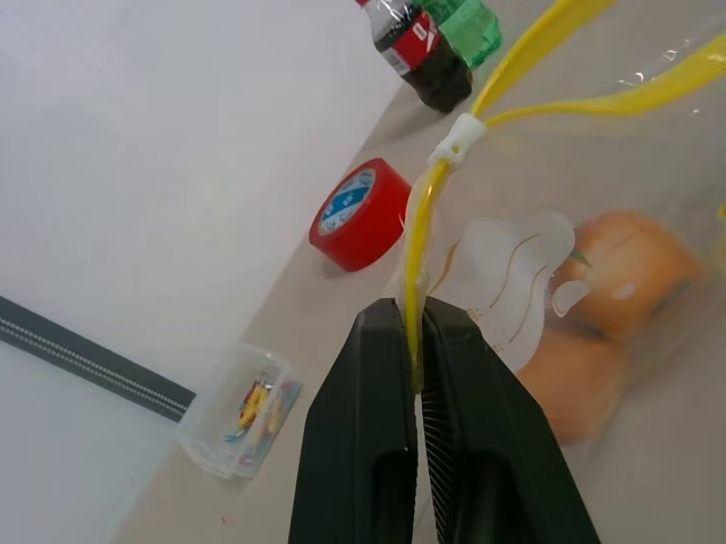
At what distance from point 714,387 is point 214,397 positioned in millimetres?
409

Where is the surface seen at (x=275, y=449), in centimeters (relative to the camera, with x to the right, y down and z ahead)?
(-6.9, 14.1, 35.7)

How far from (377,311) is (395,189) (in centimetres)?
34.2

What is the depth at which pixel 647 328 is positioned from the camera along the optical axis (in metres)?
0.179

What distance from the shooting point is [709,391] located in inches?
6.29

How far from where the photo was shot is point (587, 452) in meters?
0.177

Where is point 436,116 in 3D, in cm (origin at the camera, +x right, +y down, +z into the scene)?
(8.7, -18.4, 51.9)

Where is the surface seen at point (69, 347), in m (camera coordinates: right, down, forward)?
(-0.430, 0.109, 0.653)

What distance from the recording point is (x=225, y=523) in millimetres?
349

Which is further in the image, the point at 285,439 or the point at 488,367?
the point at 285,439

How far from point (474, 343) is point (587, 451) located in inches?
5.47

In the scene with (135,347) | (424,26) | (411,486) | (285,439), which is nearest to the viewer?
(411,486)

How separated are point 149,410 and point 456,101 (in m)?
0.632

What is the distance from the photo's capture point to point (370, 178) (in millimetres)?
429

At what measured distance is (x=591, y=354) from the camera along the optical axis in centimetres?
17.5

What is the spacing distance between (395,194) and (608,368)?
267 millimetres

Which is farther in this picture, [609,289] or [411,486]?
[609,289]

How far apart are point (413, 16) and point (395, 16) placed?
0.018m

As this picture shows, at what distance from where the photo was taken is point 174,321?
0.712 metres

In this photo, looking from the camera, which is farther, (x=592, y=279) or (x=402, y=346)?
(x=592, y=279)

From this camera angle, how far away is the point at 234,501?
14.06 inches

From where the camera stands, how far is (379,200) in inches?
15.86

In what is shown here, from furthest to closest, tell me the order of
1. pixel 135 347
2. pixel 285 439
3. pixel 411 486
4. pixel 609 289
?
pixel 135 347, pixel 285 439, pixel 609 289, pixel 411 486
